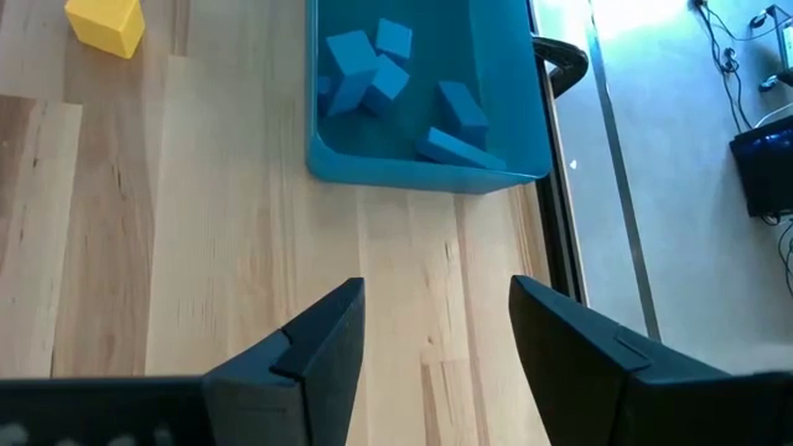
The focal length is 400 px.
### The blue bin at [472, 36] is fixed in place. Closer to the camera or farther from it: which way does the small yellow block at [105, 20] have to go to reach it?
farther

### For the small yellow block at [105, 20] to end up at the blue bin at [472, 36], does it shift right or left?
right

